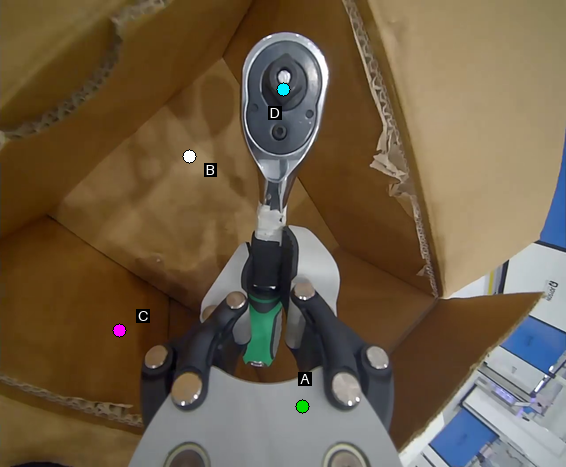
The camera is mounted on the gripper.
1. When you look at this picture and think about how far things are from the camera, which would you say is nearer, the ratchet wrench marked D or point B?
the ratchet wrench marked D
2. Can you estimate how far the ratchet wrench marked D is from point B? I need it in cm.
~17.6 centimeters
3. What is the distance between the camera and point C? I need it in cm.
~17.4 centimeters
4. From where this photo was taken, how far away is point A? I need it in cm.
~5.5 centimeters
